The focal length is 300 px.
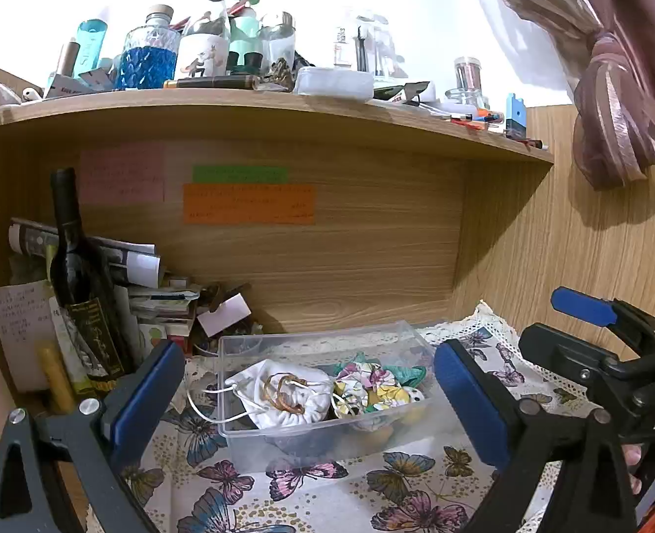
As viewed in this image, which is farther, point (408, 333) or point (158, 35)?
point (408, 333)

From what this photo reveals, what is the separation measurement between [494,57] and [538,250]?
407 mm

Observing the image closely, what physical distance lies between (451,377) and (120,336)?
0.329 m

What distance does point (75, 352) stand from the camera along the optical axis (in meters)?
0.256

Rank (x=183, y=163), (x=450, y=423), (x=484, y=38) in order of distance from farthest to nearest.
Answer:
(x=484, y=38)
(x=183, y=163)
(x=450, y=423)

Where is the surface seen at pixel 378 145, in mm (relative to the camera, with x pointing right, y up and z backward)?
(80, 185, -435)

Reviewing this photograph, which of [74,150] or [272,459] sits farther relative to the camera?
[74,150]

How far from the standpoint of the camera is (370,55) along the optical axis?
1.297ft

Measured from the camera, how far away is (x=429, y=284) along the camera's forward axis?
1.986 ft

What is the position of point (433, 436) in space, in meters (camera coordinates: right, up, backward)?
(0.127, -0.199, -0.300)

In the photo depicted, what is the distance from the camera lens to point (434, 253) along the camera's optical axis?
0.587 m

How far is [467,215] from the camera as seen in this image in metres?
0.567

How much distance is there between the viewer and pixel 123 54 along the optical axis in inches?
7.32

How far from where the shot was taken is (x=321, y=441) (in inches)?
9.64

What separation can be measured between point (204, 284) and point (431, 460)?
0.403 meters

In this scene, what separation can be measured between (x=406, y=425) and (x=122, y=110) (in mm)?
396

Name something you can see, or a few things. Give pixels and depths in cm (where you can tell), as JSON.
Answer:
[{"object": "white pouch", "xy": [280, 399], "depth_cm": 25.9}, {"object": "dark wine bottle", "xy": [81, 283], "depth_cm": 22.5}, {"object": "butterfly cloth", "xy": [290, 505], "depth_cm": 20.9}, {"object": "shelf", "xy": [261, 108], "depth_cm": 22.1}, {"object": "tied curtain", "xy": [620, 135]}, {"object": "bin", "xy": [325, 436], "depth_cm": 24.3}]

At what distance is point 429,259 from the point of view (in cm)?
58.7
